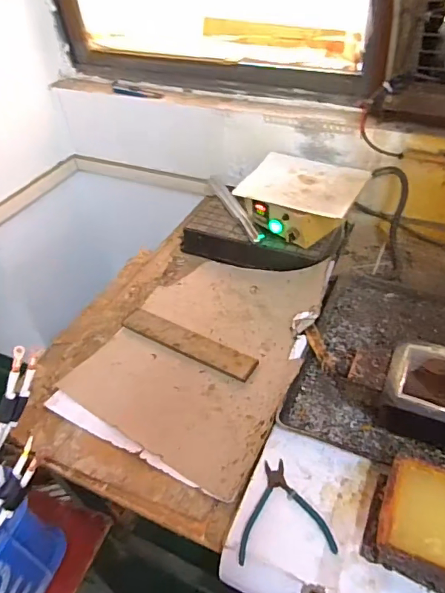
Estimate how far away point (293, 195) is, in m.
0.983
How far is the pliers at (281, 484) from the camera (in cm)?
63.6
